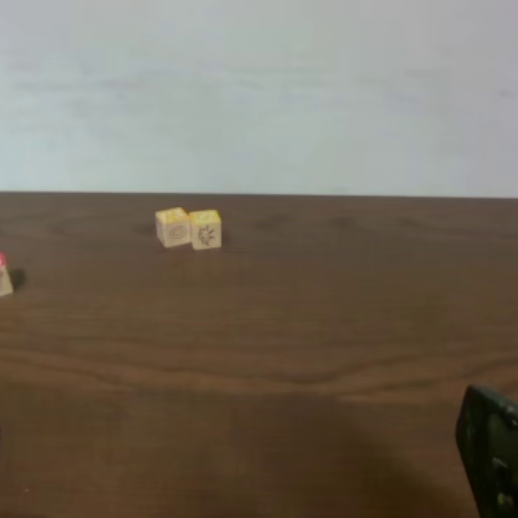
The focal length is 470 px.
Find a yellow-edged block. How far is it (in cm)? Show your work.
Location: (203, 217)
Edges: (205, 210), (205, 248)
Apparent span = 248 − 210 = 38 px
True span ≈ 3.8 cm
Distance from the camera = focal length × true span / apparent span = 470 × 3.8 / 38 = 47.0 cm
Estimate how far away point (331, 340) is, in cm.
36.3
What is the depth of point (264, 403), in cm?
31.1
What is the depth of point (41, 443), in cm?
28.6
